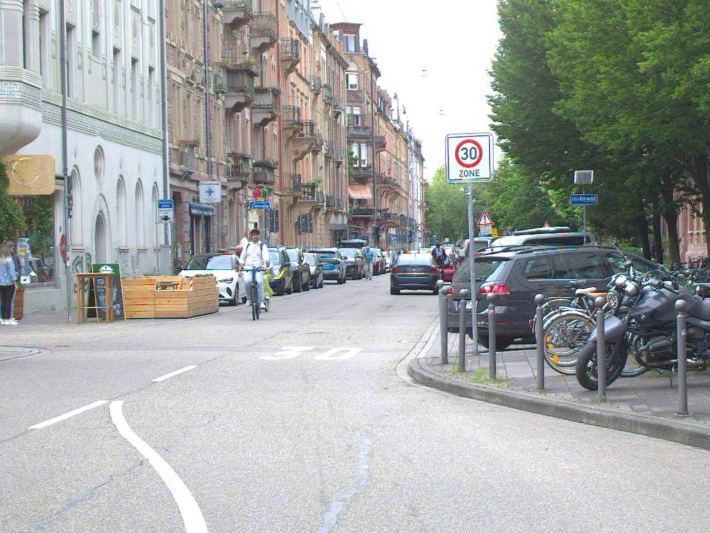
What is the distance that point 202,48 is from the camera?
2771 inches

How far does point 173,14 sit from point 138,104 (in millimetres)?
6990

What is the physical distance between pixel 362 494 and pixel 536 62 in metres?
47.2

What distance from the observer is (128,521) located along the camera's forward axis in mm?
10972

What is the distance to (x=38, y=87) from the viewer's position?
136 feet

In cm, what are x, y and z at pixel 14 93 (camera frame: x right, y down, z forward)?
(-730, -367, 4105)

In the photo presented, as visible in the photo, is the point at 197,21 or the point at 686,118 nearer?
the point at 686,118

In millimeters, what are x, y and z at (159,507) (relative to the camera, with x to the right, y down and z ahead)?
(-1179, 1441, 11498)

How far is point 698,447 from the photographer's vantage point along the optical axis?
14897mm

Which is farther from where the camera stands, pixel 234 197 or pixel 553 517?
pixel 234 197

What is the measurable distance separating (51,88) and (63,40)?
5.55 metres

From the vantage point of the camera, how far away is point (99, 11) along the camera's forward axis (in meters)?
51.6

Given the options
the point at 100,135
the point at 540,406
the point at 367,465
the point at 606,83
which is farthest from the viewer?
the point at 100,135

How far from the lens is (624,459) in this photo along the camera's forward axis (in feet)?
45.5

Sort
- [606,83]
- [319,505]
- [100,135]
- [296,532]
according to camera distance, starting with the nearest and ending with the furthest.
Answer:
[296,532] < [319,505] < [606,83] < [100,135]

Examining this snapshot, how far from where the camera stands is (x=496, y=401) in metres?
19.0

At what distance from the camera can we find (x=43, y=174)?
42.0 metres

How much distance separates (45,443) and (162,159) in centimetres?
4529

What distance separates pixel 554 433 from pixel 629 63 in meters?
26.4

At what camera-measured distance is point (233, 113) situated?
7605 centimetres

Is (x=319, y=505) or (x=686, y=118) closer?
(x=319, y=505)

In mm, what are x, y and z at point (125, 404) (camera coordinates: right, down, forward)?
(-2291, 1373, 19078)

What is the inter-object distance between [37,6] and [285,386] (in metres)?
22.1
